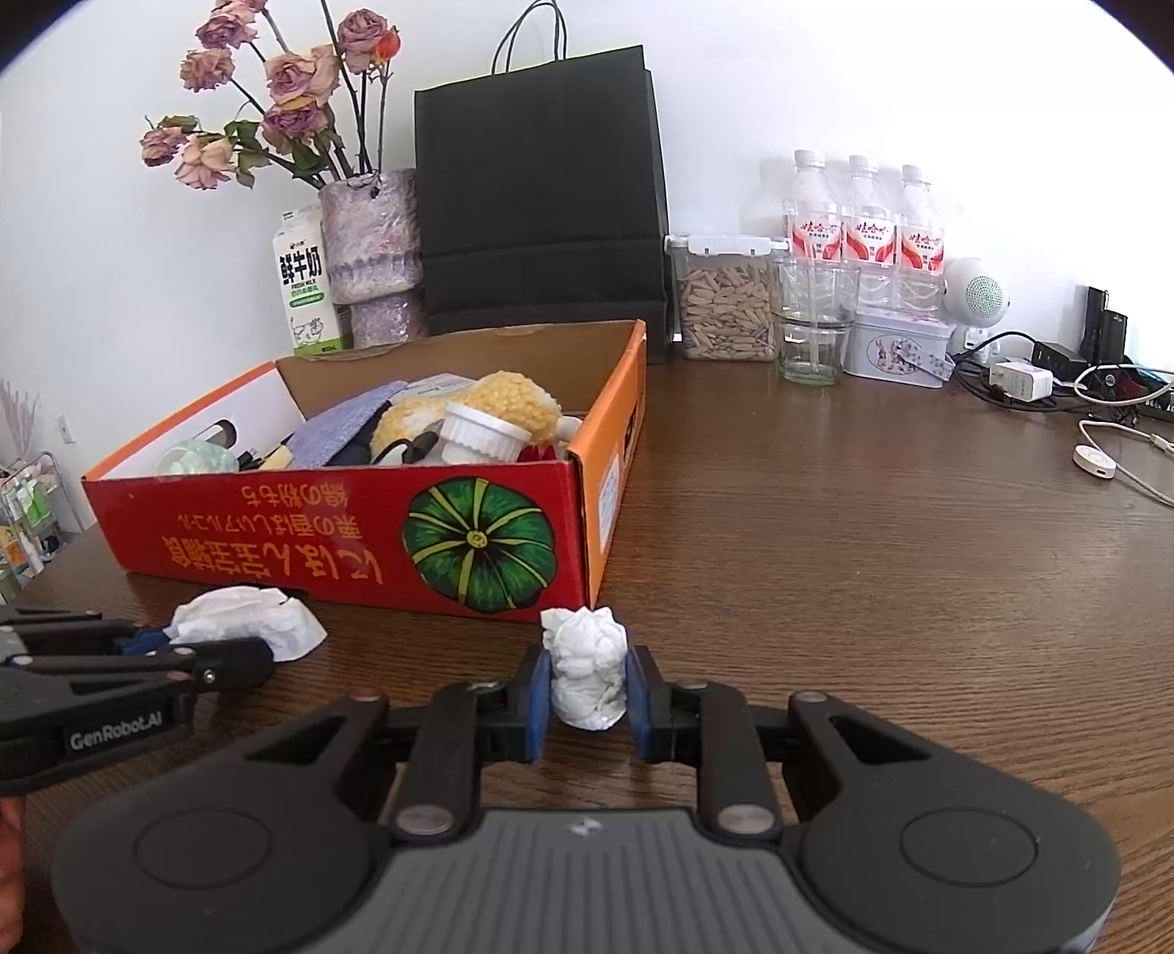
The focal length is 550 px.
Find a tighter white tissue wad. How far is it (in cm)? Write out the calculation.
Location: (588, 704)
Edges: (584, 607), (589, 731)
Apparent size = sqrt((589 - 584)^2 + (731 - 607)^2) = 124 px
True size: about 3.3 cm
Depth = focal length * true size / apparent size = 550 * 3.3 / 124 = 14.6 cm
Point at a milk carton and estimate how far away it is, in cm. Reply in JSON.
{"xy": [301, 285], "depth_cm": 57.2}
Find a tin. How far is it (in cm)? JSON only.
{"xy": [899, 348], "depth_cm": 43.4}
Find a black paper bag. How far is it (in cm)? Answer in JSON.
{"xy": [540, 198], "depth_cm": 46.6}
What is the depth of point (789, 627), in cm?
20.1
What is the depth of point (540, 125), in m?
0.43
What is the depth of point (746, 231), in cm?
53.5
